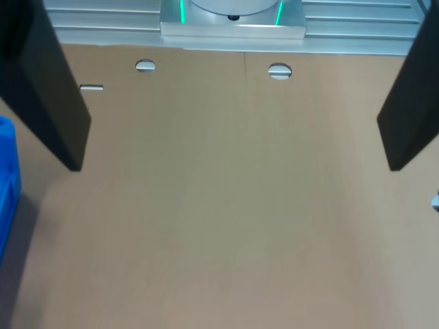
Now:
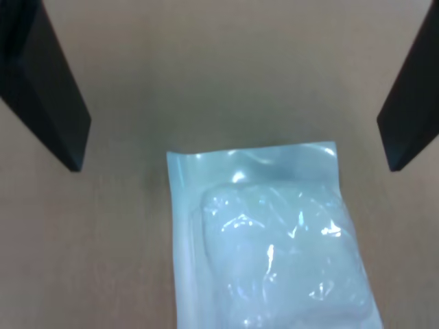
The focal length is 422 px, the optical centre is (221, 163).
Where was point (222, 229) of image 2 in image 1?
out of view
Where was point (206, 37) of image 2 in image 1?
[223, 283]
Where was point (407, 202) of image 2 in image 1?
out of view
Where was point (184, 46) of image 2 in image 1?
[210, 288]
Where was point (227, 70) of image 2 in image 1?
[232, 308]
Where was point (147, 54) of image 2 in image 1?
[189, 293]
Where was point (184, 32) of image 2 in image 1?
[211, 278]
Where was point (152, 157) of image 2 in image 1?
out of view
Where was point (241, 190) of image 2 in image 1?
out of view
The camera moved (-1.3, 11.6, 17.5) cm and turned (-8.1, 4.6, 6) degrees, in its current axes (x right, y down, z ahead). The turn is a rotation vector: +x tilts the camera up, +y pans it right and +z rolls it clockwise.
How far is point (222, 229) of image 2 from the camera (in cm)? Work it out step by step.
In image 1: out of view, so can't triangulate
Depth: about 13.4 cm
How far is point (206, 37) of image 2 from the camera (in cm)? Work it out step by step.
In image 1: (223, 283)
Lens distortion: small
Corrected for the turn = (223, 283) rotated by (8.1, -4.6, -6) degrees = (199, 222)
Shift in y = 222 - 37 = 185 px
Pixels from centre = 222 - 163 = 59 px
Depth = (focal length * move down - pixels from centre * move ahead) / shift = (422 * 11.6 - 59 * 17.5) / 185 = (4895.2 - 1032.5) / 185 = 3862.7 / 185 = 20.9 cm
